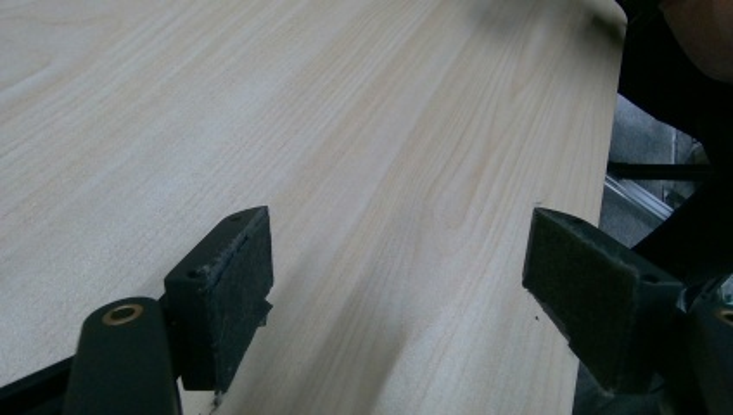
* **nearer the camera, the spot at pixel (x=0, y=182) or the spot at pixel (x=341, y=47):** The spot at pixel (x=0, y=182).
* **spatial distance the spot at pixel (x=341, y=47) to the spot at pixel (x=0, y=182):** 5.7 inches.
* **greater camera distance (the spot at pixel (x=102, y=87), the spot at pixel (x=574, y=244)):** The spot at pixel (x=102, y=87).
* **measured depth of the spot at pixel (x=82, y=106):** 5.2 inches.
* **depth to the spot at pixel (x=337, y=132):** 6.5 inches.
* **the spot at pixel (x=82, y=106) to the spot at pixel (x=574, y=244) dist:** 6.3 inches.
